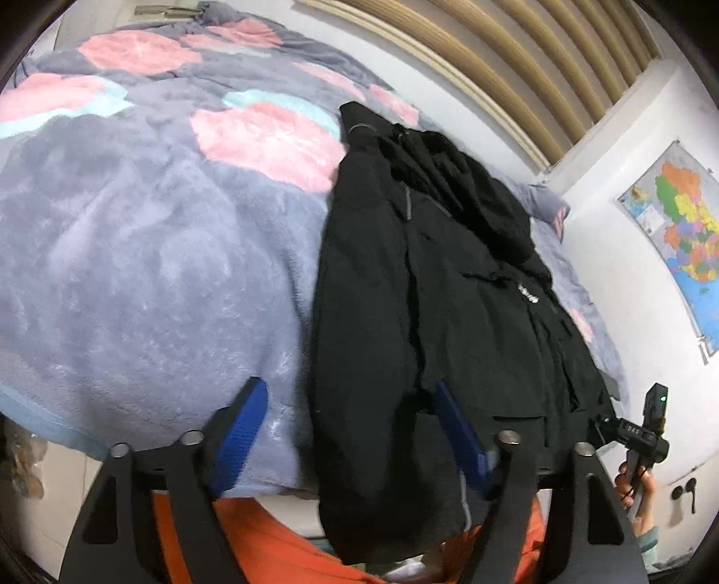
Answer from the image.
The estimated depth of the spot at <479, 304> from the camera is 8.2 in.
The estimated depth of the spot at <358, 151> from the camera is 11.3 in.
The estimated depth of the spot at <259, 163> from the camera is 7.3 in.
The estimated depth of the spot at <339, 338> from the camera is 5.0 in.
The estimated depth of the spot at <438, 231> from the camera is 10.8 in.
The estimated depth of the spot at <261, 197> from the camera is 6.2 in.
